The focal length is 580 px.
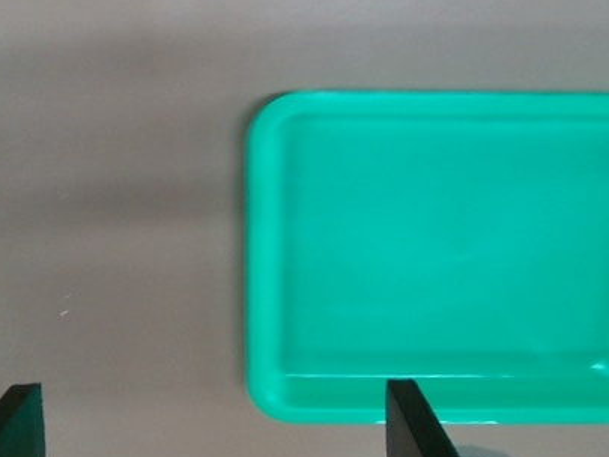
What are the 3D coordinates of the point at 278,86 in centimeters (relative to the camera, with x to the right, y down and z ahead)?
(-1.8, -10.1, 40.6)

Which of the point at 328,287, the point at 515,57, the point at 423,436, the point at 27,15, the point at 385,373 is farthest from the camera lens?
the point at 385,373

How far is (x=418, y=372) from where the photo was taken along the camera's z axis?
499 mm

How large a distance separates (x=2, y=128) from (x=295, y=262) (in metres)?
0.239

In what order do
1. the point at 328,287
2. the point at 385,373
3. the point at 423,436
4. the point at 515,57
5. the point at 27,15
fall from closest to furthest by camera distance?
the point at 423,436
the point at 27,15
the point at 515,57
the point at 328,287
the point at 385,373

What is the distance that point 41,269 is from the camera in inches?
17.41

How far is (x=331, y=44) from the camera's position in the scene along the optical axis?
1.306 ft

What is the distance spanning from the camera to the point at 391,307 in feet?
1.561

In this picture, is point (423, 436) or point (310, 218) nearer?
point (423, 436)

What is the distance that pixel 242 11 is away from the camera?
385 mm

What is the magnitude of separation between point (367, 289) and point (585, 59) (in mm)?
229

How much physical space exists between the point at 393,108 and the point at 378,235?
0.336 ft

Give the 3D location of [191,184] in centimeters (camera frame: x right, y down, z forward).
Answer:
(-8.4, -3.3, 42.6)

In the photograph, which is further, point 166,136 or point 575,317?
point 575,317

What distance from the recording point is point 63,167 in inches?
16.33

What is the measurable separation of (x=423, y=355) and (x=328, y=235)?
13.3cm

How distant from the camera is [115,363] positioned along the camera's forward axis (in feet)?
1.563

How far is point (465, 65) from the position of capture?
411 millimetres

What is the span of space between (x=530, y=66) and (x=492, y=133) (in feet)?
0.171

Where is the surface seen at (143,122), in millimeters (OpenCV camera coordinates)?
(-116, -76, 407)

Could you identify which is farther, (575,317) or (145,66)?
(575,317)

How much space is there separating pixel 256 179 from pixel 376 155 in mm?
92

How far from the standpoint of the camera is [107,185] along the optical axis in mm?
422
